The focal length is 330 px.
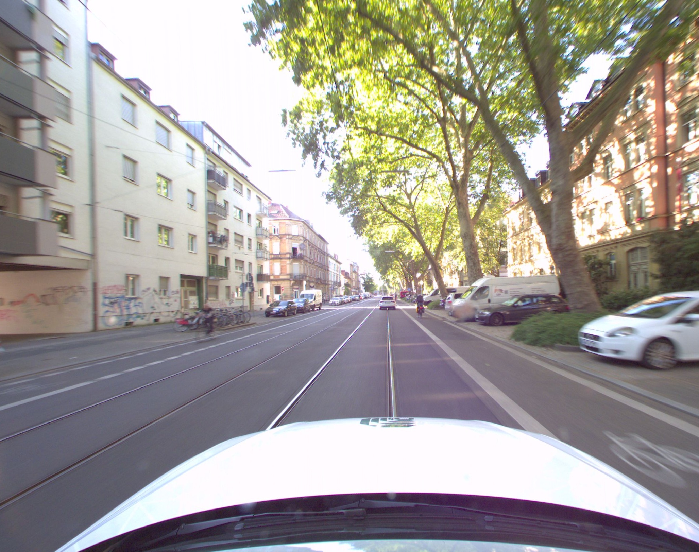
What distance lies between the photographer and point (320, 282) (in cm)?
7553

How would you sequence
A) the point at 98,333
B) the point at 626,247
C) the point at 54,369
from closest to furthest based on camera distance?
the point at 54,369, the point at 98,333, the point at 626,247

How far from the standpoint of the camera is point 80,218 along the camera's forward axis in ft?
59.4

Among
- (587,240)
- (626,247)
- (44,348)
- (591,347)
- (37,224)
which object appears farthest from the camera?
(587,240)

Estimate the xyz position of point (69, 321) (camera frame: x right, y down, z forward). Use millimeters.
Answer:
(-14049, 2329, 18273)

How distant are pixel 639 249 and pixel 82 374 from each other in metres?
27.8

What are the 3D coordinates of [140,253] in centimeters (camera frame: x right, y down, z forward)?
(-1256, -129, 2169)

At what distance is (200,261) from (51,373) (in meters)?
20.0

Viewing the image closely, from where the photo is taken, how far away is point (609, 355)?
6.14 m

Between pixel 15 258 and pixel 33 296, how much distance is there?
460cm

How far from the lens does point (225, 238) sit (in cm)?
3335

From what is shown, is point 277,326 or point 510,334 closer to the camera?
point 510,334

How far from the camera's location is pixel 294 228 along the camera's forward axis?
60.2 m

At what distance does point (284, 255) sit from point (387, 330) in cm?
4744

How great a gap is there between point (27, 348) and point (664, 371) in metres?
19.0

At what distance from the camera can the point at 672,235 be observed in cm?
1482

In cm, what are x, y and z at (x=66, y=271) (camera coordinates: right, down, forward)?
(-1418, -14, 1838)

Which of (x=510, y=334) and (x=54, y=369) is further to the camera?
(x=510, y=334)

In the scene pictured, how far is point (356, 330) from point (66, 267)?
14.2 m

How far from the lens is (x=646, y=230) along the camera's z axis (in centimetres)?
1877

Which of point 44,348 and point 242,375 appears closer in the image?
point 242,375

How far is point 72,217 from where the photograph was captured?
58.3 feet

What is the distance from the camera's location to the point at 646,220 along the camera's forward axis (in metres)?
18.8
